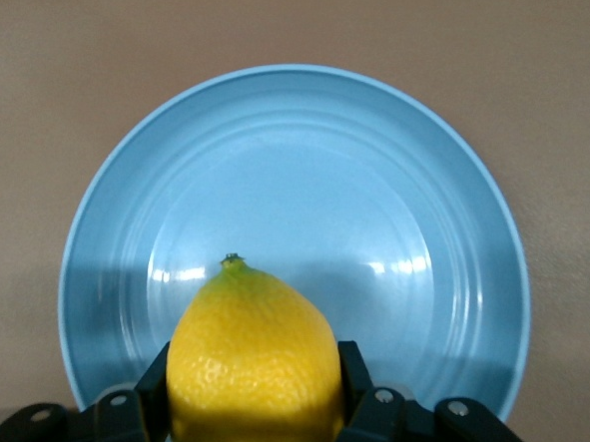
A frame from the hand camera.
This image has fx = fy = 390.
- Between the blue plate at (x=365, y=224) and the lemon at (x=254, y=357), what's the distance (mm)?
- 88 mm
- Quick one: depth of the lemon at (x=254, y=357) (mm)?
- 118 mm
- How far away from the viewer does the spot at (x=501, y=324) sit (mm)?
- 155 mm
- From where this photo was taken, how far away is the blue plate at (x=365, y=224) (mm)?
- 181 mm
- Distance between the spot at (x=524, y=325) and the spot at (x=125, y=381) please
(in mm)
- 175 mm
- Would the spot at (x=533, y=43) be farther from the viewpoint than the spot at (x=524, y=325)?
- yes
- Determine the distance from the spot at (x=501, y=324) to the spot at (x=271, y=90). (in mm)
- 144 mm
